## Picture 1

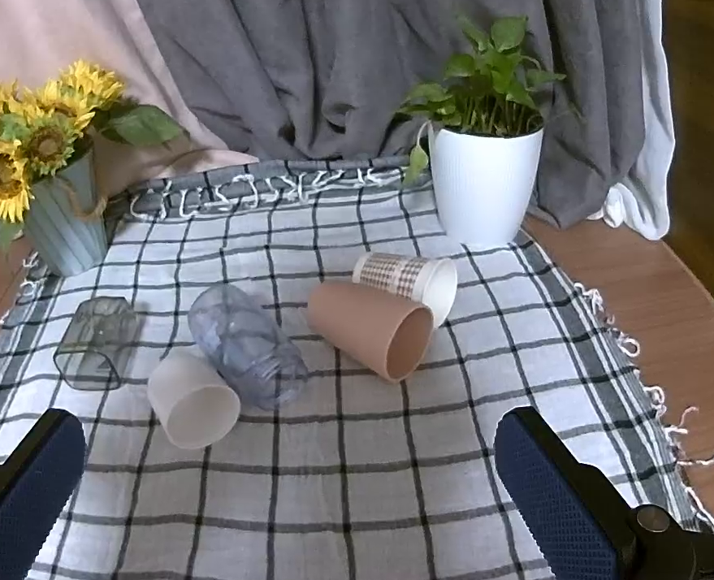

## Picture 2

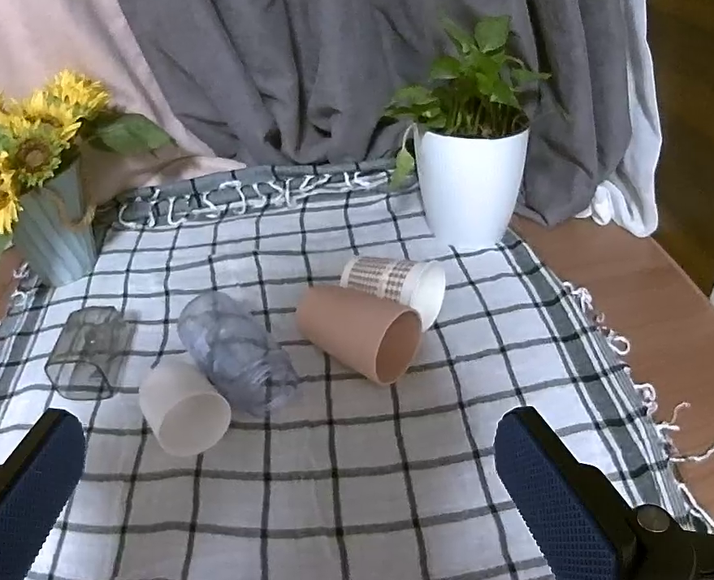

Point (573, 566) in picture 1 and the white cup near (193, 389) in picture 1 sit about 34.6 cm from each other.
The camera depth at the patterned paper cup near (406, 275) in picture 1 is 48.4 cm.
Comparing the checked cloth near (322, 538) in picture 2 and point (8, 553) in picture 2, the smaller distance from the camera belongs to point (8, 553) in picture 2.
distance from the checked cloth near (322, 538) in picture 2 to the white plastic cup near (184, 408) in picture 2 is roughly 15.1 cm
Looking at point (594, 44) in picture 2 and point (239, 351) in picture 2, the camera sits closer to point (239, 351) in picture 2.
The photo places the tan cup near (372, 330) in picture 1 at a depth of 43.5 cm.
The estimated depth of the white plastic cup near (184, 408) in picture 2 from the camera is 37.8 cm.
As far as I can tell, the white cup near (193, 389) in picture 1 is 37.6 cm from the camera.
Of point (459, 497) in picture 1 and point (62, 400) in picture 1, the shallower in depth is point (459, 497) in picture 1.
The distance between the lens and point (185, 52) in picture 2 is 57.5 cm.
